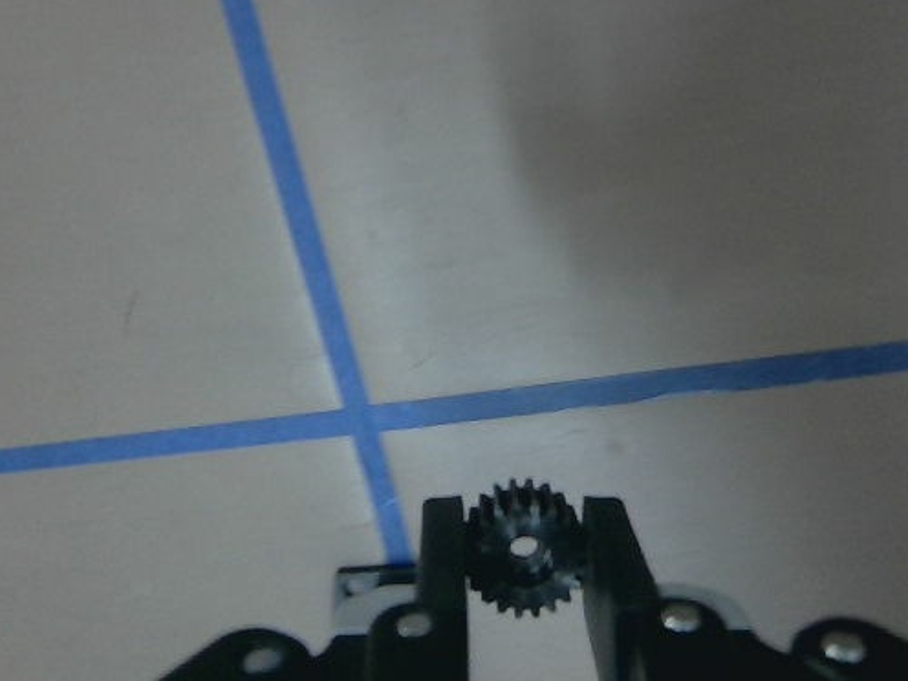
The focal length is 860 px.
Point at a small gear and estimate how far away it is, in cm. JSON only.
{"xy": [528, 553], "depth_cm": 15.2}
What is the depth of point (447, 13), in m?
0.260
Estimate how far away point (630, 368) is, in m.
0.285
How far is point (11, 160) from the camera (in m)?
0.297
